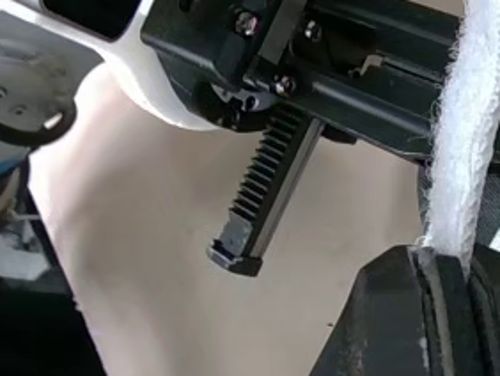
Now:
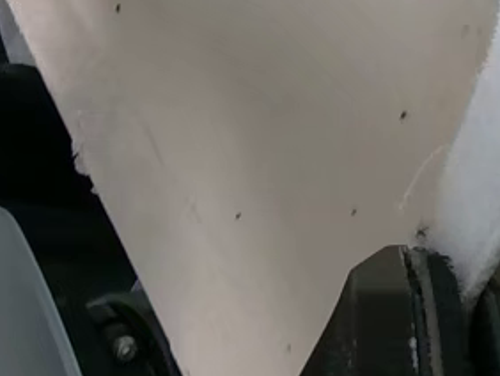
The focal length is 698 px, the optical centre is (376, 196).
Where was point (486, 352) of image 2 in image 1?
on the gripper
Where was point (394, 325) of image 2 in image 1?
on the gripper
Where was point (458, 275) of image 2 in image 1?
on the gripper
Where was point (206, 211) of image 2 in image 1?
out of view
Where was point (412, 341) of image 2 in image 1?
on the gripper
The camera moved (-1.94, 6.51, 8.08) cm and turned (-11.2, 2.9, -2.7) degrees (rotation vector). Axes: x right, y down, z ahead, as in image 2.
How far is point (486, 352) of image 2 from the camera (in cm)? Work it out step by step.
In image 1: it moves with the camera, so can't triangulate
Depth ≈ 6.8 cm
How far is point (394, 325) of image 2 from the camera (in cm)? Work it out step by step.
In image 1: it moves with the camera, so can't triangulate
Depth ≈ 6.9 cm
